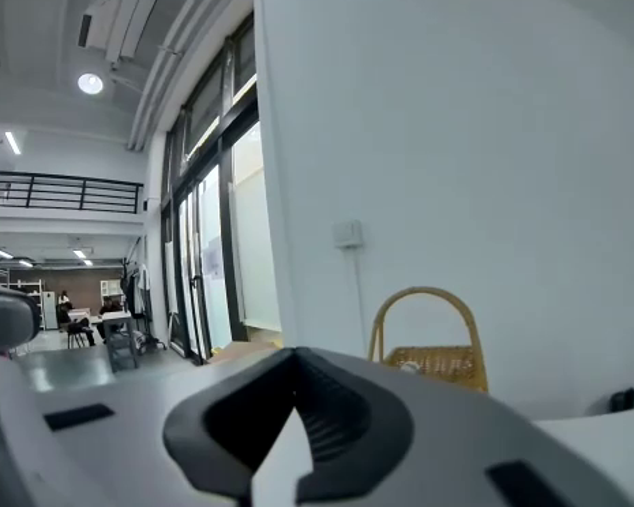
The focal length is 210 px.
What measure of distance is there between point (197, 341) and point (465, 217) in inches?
111.16

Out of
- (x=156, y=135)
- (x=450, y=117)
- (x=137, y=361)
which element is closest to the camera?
(x=450, y=117)

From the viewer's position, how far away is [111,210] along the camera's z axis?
3.254 metres

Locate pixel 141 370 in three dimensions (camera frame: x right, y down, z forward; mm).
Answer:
(-2391, 1661, 2067)

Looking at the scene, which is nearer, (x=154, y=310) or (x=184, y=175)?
(x=184, y=175)

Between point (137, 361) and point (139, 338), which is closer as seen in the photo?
point (137, 361)

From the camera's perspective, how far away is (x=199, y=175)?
2183mm

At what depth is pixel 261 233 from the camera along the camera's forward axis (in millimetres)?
1507

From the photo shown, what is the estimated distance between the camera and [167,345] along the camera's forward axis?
304.2 cm

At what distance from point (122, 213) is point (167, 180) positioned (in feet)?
4.422

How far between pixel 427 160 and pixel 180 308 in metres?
3.262

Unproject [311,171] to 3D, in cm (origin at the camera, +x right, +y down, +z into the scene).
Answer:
(-1.8, -32.5, 77.7)

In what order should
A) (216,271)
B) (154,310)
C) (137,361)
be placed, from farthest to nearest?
(154,310)
(137,361)
(216,271)

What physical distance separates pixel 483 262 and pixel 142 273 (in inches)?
165.31

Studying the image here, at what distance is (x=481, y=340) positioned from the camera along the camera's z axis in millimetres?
446

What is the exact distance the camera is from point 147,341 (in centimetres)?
285.1

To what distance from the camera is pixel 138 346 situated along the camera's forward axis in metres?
2.544

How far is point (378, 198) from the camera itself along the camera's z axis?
0.622 metres

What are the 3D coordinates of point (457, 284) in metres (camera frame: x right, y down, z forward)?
(0.370, 0.082, 0.492)

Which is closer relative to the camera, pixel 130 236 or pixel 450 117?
pixel 450 117

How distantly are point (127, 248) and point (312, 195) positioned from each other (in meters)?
5.449

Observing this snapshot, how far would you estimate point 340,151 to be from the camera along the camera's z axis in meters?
0.695

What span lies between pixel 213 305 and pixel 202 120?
271.9 centimetres
